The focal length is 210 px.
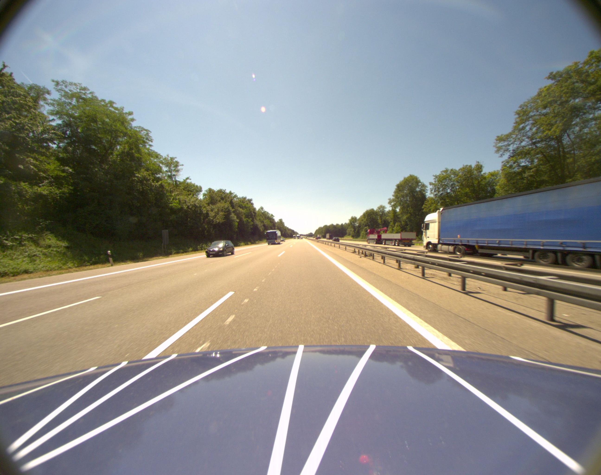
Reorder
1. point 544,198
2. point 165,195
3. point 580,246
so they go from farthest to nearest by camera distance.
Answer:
point 165,195, point 544,198, point 580,246

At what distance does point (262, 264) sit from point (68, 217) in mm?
19241

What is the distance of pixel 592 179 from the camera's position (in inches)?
1280

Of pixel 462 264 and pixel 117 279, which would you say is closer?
pixel 462 264

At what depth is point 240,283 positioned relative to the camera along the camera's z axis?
7.90 metres

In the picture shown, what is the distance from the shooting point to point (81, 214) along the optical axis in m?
18.1

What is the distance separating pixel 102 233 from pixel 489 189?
83758 millimetres

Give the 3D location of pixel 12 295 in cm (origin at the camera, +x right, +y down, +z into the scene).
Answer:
(-976, 188, 713)

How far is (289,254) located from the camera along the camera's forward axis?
66.7 feet

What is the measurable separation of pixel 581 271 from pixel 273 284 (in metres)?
14.5

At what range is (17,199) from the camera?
1623 cm

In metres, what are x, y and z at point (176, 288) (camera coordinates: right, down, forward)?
(-4.37, 1.71, 7.38)

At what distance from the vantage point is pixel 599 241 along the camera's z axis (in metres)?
8.70

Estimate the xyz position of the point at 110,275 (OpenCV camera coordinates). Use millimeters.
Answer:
(-9745, 1815, 10760)

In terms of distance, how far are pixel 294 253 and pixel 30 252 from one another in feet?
59.4

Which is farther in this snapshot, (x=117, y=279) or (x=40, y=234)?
(x=40, y=234)

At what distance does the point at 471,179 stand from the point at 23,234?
8261cm

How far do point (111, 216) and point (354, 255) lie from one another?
22462mm

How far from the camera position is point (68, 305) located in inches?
228

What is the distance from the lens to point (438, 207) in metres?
65.2

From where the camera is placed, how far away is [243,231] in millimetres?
63133

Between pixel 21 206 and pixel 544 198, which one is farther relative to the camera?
pixel 21 206

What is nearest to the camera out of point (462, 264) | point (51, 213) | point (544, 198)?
point (462, 264)
